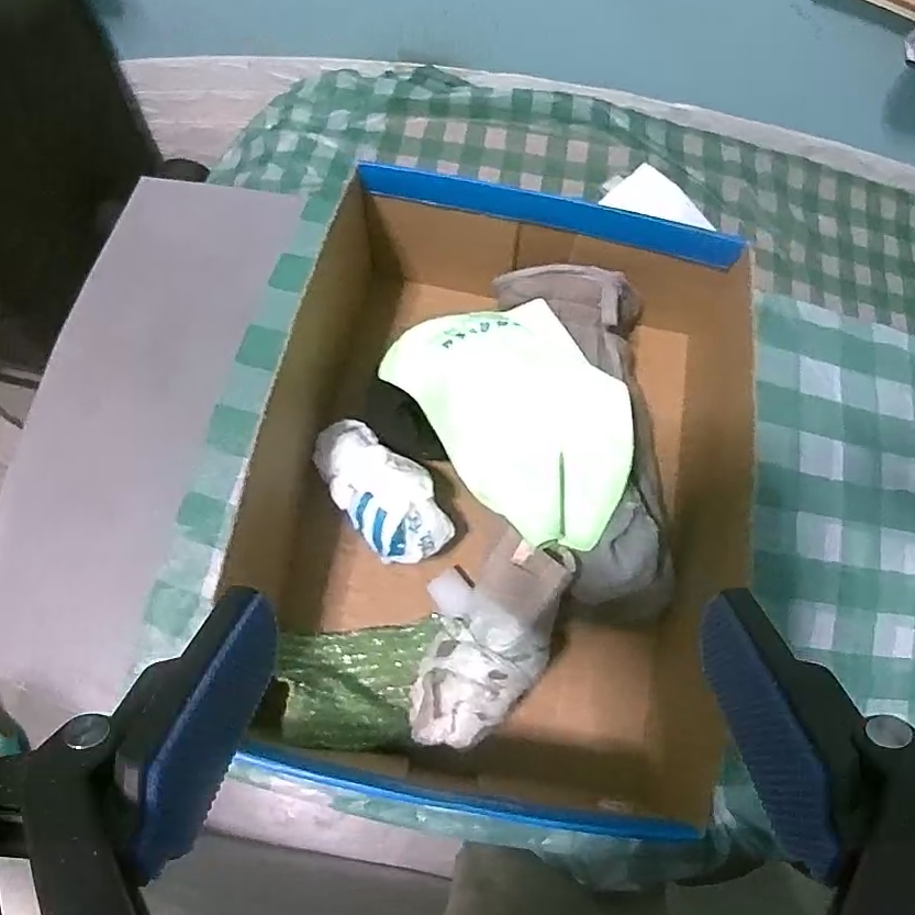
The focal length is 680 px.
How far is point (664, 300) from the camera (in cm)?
41.2
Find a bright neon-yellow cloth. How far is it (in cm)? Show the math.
Position in the image: (534, 430)
Endpoints: (434, 320), (614, 508)
Apparent size = sqrt((614 - 434)**2 + (508 - 320)**2) = 260 px
Actual size ~ 14.3 cm
Depth = focal length * actual size / apparent size = 680 * 14.3 / 260 = 37.4 cm
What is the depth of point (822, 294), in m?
0.873
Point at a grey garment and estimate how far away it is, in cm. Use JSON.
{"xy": [620, 578], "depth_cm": 32.4}
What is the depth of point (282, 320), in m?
0.434
